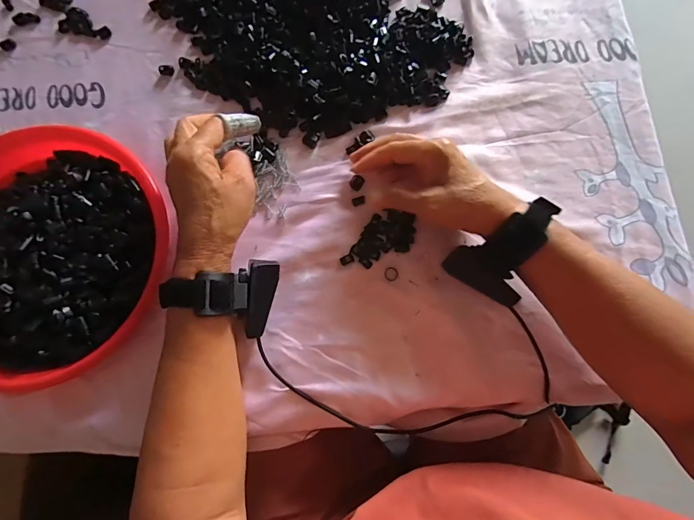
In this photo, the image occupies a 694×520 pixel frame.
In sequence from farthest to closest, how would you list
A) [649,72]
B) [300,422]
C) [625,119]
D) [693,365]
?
[649,72] > [625,119] > [300,422] > [693,365]

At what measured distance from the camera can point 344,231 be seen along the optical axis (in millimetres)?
372

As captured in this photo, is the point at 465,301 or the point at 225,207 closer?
the point at 225,207

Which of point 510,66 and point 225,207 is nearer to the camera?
point 225,207

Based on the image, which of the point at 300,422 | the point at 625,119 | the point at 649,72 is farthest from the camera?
the point at 649,72

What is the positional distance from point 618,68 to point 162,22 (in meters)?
0.52

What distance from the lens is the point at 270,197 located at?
1.247ft

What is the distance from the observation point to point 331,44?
0.39m

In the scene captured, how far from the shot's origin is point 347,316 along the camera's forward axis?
358 millimetres

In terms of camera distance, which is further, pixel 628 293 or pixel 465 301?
pixel 465 301

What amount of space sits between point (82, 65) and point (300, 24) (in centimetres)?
25.3

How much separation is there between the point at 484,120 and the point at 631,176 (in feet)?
0.53

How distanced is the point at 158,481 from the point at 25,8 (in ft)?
1.77

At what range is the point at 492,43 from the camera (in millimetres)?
406

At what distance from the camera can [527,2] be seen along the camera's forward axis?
415mm

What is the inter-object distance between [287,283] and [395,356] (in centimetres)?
12.7

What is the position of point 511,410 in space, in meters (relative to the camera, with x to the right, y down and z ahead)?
(0.163, 0.149, 0.356)

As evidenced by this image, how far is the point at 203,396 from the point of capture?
28.6 centimetres

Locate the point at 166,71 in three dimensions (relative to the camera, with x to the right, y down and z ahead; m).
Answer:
(-0.204, -0.211, 0.405)

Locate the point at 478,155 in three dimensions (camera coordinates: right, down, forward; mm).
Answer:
(139, -110, 381)

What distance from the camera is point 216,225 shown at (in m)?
0.29

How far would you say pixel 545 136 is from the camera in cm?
38.8

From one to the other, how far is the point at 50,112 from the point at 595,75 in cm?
60.4
